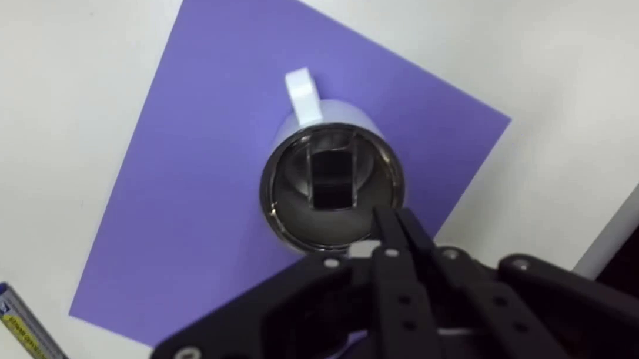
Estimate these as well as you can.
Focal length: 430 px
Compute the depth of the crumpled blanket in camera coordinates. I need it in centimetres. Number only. Not in frame.
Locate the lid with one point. (321, 227)
